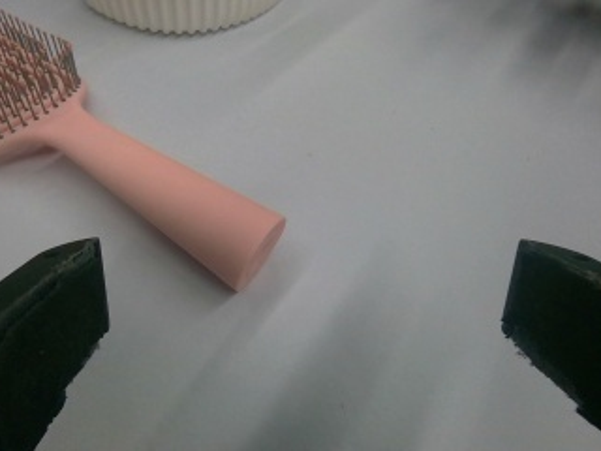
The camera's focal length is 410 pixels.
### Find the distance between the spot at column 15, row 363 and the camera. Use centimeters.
roughly 5.7 cm

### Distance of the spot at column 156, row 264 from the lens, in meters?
roughly 0.153 m

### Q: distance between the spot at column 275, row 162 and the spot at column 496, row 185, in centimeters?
roughly 11.0 cm

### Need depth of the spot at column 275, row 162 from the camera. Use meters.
roughly 0.192 m

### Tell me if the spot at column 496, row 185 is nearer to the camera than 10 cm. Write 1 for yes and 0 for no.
0

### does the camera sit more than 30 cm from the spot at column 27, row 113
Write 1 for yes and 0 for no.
0

